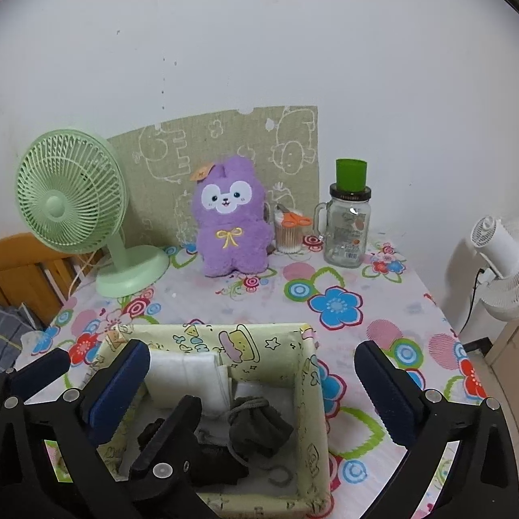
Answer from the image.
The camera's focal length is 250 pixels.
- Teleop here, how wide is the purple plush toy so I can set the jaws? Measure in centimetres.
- ~12cm.
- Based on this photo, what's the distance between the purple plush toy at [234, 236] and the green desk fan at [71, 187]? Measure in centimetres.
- ~28cm.
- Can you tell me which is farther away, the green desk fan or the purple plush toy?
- The purple plush toy.
